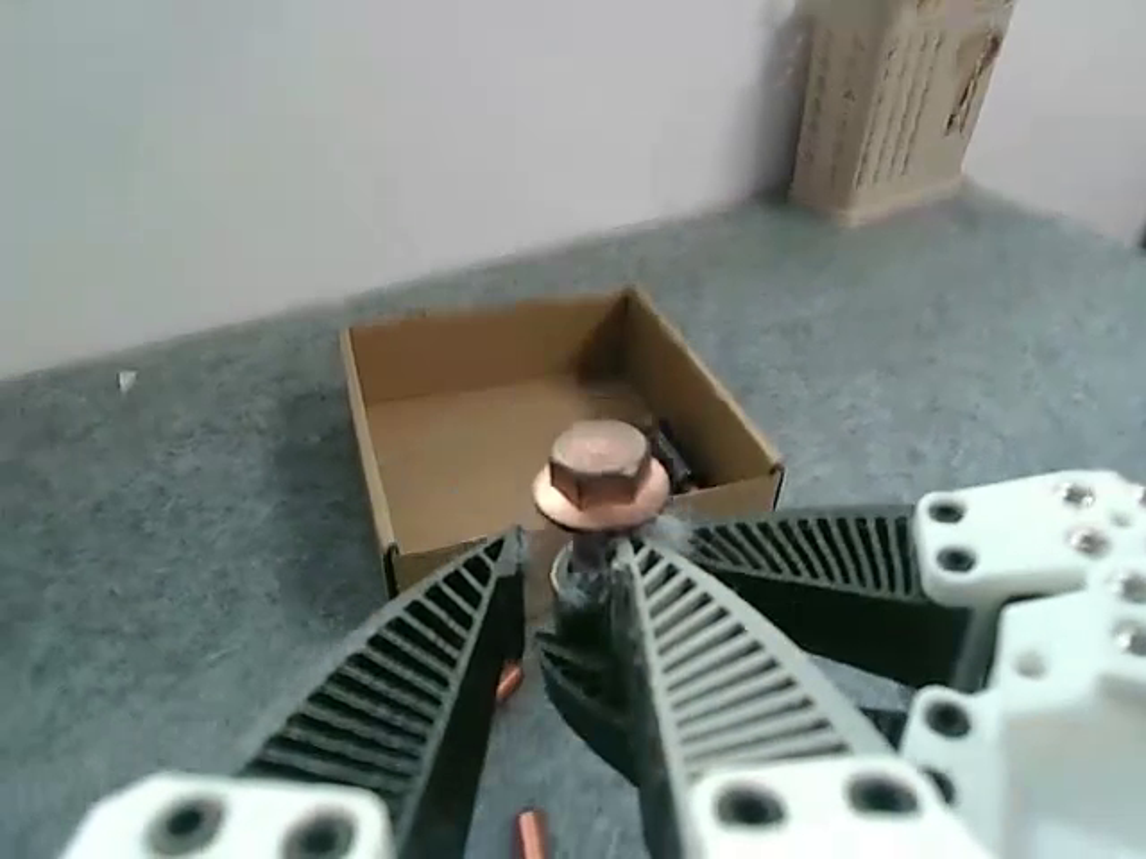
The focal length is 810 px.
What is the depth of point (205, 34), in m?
0.39
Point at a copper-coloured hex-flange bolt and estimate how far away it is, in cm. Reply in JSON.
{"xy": [602, 482], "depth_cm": 11.4}
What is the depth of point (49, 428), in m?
0.40
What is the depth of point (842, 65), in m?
0.57
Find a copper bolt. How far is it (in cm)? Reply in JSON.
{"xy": [530, 822], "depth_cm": 23.9}
